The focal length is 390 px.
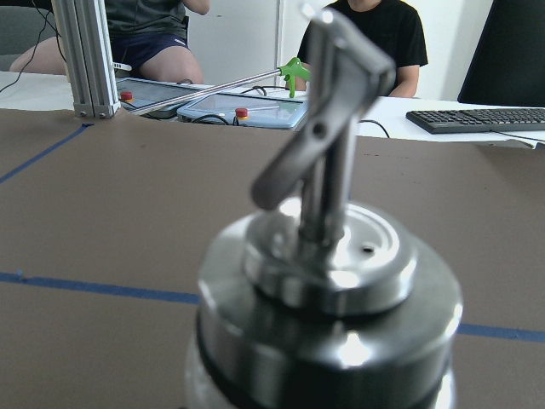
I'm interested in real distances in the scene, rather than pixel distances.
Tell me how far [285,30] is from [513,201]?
215.6 centimetres

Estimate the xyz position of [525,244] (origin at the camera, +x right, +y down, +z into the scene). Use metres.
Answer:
(0.248, 0.040, 0.387)

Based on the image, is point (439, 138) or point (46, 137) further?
point (439, 138)

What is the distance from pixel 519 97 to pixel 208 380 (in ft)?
2.489

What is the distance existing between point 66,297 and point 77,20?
452mm

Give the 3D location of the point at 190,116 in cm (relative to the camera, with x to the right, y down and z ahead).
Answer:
(-19.8, -20.6, 93.5)

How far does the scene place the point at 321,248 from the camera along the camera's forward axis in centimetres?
13.9

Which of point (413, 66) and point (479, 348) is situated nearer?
point (479, 348)

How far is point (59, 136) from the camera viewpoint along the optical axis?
1.897 feet

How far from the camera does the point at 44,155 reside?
0.521 m

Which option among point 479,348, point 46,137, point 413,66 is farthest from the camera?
point 413,66

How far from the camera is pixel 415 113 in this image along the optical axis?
3.448ft

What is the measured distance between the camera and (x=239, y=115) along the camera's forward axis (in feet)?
2.954

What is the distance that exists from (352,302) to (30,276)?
29.2 cm

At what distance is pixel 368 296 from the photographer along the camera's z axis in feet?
0.415

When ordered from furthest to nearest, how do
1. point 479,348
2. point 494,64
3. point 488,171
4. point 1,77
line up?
1. point 1,77
2. point 494,64
3. point 488,171
4. point 479,348

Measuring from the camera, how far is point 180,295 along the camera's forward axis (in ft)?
1.000

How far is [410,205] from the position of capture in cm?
44.4

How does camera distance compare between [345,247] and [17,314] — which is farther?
[17,314]

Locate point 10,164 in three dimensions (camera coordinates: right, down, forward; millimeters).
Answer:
(-333, -50, 497)

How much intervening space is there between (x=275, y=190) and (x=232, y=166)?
0.388 metres

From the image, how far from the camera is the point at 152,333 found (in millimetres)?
271

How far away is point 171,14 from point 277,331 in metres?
1.692
